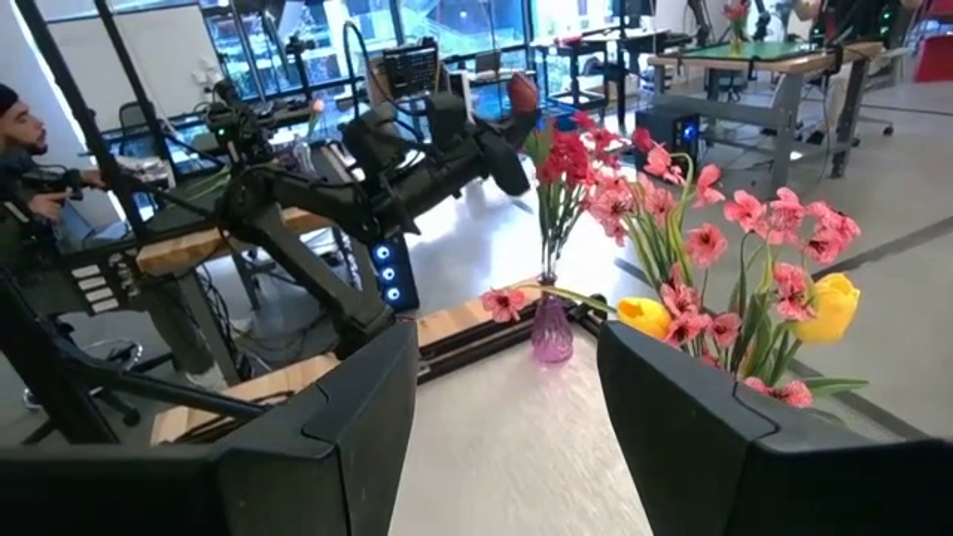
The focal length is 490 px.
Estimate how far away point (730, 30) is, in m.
3.356
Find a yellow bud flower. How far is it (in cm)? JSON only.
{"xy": [836, 292], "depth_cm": 30.7}
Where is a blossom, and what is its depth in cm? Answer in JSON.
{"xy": [706, 244], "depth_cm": 38.2}
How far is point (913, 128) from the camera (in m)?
3.906
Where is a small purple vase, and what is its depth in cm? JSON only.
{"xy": [551, 335], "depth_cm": 79.5}
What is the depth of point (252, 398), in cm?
81.9
